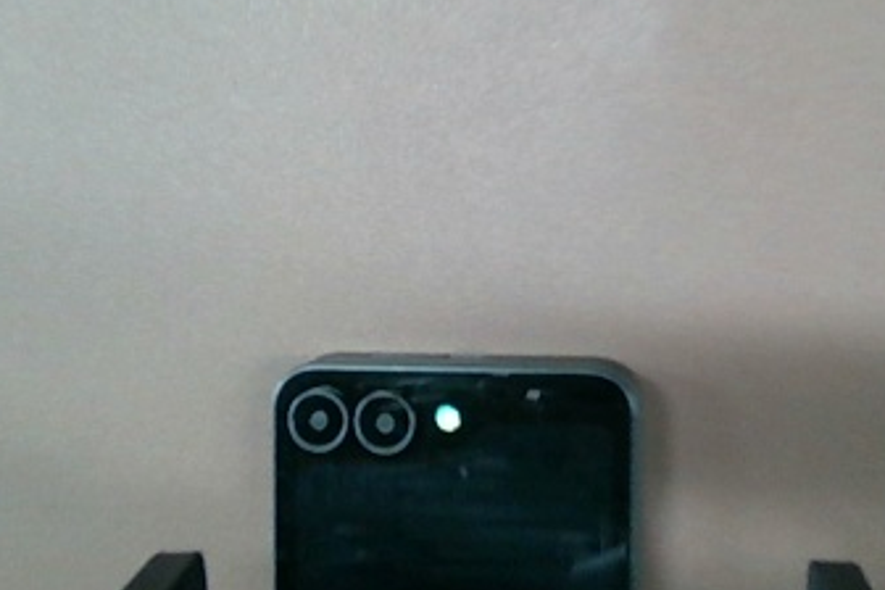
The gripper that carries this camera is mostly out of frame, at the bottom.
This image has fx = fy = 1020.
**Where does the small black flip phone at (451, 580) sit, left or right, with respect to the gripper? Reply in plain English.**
That's left.

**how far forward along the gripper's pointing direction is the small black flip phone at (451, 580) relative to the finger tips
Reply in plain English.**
Estimated 2.9 centimetres.

